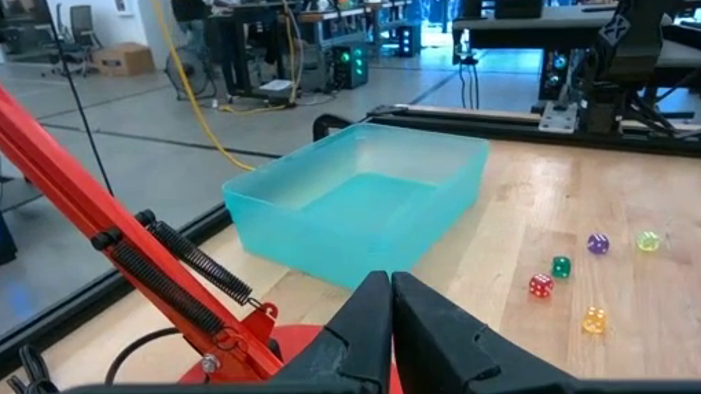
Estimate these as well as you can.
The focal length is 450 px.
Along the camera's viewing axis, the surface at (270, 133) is 3.61m out.
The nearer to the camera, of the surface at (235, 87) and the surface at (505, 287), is the surface at (505, 287).
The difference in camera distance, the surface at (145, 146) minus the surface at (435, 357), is 3.38m.
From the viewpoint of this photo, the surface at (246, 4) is 3.89m away.
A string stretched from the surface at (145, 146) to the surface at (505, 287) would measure 3.56m.
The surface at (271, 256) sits 0.42m from the camera.
